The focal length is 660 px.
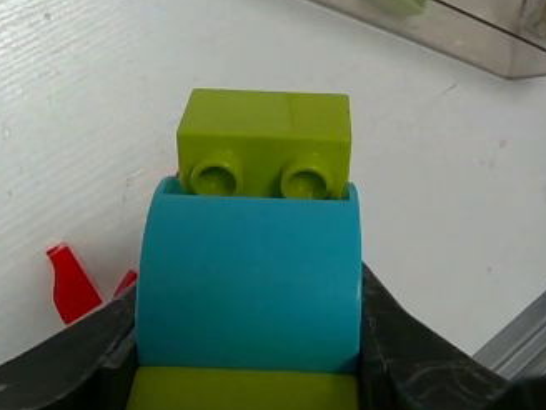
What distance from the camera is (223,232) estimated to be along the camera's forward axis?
0.334 ft

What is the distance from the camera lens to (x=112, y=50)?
1.022 ft

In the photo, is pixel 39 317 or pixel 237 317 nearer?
pixel 237 317

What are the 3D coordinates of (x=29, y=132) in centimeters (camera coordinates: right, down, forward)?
(-11.1, -3.3, 29.8)

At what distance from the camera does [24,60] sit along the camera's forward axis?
0.969 ft

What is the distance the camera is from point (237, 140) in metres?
0.116

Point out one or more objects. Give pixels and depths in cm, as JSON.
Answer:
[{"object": "cyan brick", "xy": [252, 277], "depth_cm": 9.8}]

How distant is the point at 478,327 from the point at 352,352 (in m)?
0.343

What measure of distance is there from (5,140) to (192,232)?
0.223 m

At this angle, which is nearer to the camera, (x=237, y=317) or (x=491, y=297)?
(x=237, y=317)

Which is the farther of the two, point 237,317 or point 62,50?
point 62,50

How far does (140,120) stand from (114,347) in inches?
9.37

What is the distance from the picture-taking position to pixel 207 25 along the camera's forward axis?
330mm

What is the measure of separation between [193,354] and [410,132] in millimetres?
308

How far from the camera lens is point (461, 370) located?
3.23 inches

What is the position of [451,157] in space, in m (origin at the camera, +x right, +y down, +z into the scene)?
(0.110, -0.029, 0.397)

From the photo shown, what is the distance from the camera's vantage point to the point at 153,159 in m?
0.323

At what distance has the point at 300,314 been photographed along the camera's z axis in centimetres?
9.7
